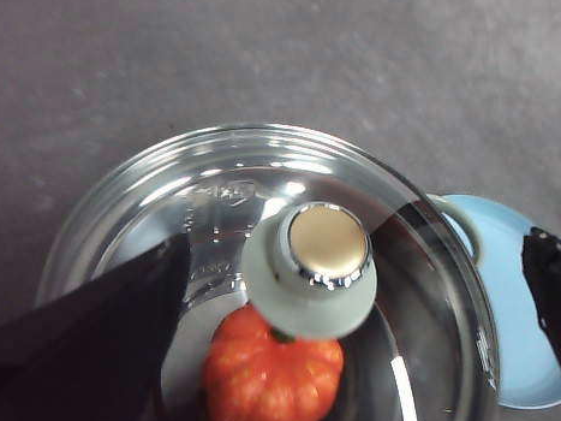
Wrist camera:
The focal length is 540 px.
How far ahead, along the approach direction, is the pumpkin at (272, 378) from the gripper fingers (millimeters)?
Approx. 116 mm
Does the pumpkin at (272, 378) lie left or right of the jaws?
Left
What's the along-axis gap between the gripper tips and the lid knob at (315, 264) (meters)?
Approx. 0.099 m
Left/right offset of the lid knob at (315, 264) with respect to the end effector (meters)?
Left by 0.020 m
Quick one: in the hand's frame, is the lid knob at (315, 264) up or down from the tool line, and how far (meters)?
Down by 0.070 m
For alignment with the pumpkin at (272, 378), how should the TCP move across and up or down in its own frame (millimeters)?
Left by 46 mm, down by 152 mm
